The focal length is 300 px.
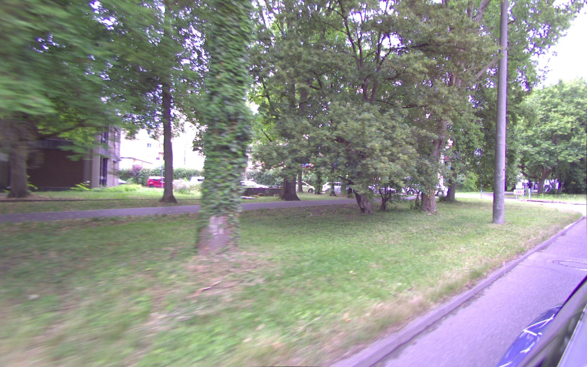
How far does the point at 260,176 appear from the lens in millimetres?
9705

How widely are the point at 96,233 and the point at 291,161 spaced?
5.27 metres

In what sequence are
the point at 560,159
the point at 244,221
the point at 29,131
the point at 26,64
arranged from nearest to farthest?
the point at 26,64 < the point at 29,131 < the point at 244,221 < the point at 560,159

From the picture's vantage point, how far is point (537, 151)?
32.7m

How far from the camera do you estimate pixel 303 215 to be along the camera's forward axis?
41.0ft

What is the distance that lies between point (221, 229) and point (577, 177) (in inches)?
2037

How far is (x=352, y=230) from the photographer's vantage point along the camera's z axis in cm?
888

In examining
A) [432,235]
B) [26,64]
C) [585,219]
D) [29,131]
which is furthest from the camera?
[585,219]

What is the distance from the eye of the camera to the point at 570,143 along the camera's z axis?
31288 millimetres

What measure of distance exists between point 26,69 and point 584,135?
4301 cm

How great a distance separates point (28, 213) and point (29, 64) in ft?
32.3

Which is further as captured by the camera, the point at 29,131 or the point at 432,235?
the point at 432,235

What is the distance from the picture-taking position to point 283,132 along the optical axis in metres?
10.8

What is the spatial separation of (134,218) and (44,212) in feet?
11.6

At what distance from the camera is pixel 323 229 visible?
30.1ft

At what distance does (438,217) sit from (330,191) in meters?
16.9

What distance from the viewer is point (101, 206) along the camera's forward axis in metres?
13.1

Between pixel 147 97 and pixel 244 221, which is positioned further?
pixel 244 221

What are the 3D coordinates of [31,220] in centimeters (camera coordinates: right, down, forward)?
(-717, 109, 843)

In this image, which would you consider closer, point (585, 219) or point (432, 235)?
point (432, 235)

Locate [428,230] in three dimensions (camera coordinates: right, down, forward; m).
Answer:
(4.14, 1.44, 9.05)

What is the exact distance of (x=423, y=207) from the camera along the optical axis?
1378cm

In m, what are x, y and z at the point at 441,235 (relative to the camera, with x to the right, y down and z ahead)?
(4.07, 1.44, 8.16)
